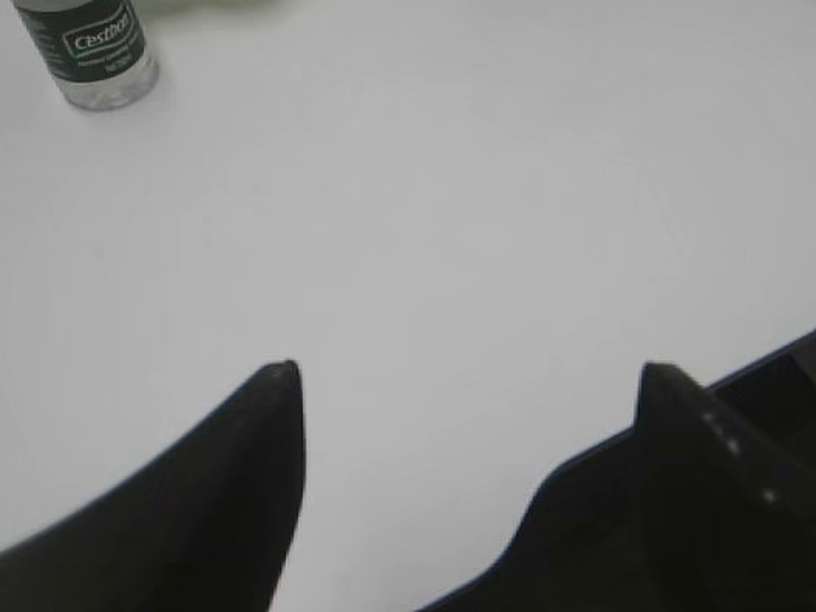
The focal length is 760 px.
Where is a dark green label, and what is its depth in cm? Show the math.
Pixel: (87, 30)
Opposite edges: (77, 9), (100, 79)
Size in the image = √((100 − 77)² + (79 − 9)²) = 74 px
Actual size ≈ 4.3 cm
Depth = focal length × actual size / size in the image = 760 × 4.3 / 74 = 44.2 cm
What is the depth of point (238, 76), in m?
0.49
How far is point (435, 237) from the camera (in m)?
0.42
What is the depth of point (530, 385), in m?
0.36
